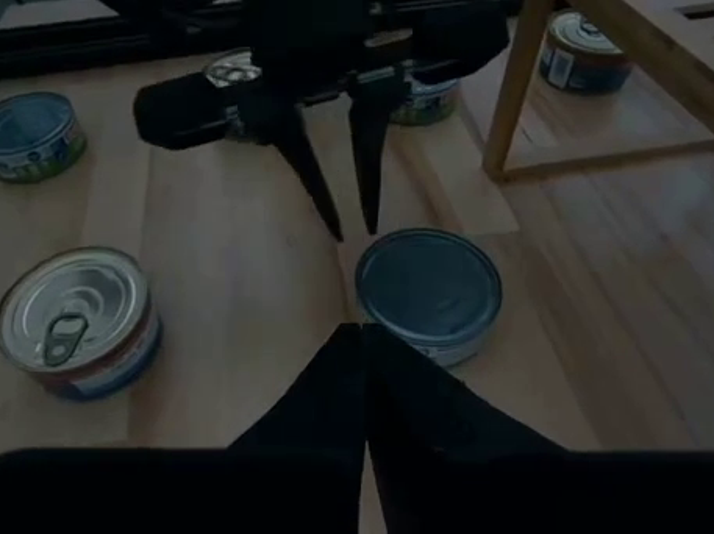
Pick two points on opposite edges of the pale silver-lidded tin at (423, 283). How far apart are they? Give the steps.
True size ≈ 8.4 cm
Opposite edges: (368, 247), (490, 326)
Apparent size = sqrt((490 - 368)^2 + (326 - 247)^2) = 145 px
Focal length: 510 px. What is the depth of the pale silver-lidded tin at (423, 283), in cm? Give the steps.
Depth = focal length * true size / apparent size = 510 * 8.4 / 145 = 29.5 cm
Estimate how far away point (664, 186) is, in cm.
38.5
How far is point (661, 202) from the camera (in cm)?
37.4
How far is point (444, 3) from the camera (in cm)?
55.1
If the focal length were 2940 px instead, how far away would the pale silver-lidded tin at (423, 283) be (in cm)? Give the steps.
Depth = focal length * true size / apparent size = 2940 * 8.4 / 145 = 170.3 cm
